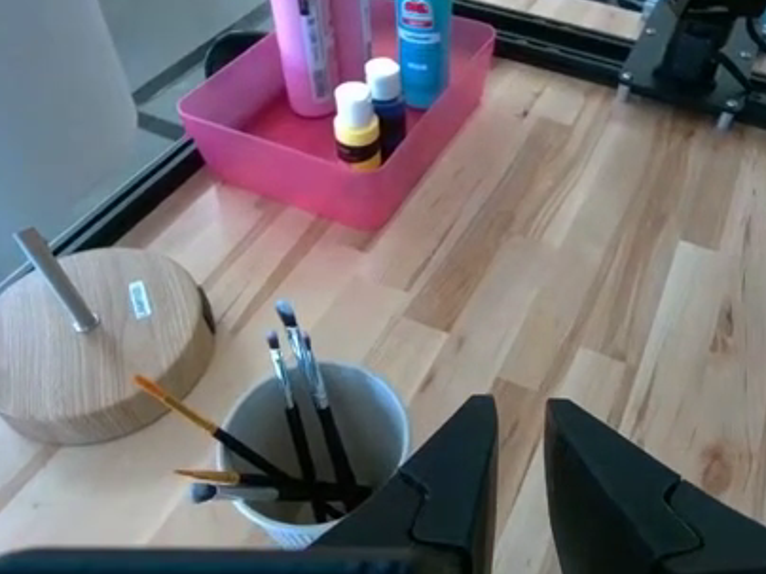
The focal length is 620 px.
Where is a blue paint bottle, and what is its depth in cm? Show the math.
Location: (431, 61)
Endpoints: (399, 46), (448, 46)
Apparent span = 448 - 399 = 49 px
Real span ≈ 4.5 cm
Depth = focal length · real span / apparent span = 620 · 4.5 / 49 = 56.9 cm
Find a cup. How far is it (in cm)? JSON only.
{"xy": [368, 410], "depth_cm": 29.7}
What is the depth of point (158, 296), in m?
0.406
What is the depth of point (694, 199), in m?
0.548
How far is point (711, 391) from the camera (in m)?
0.422
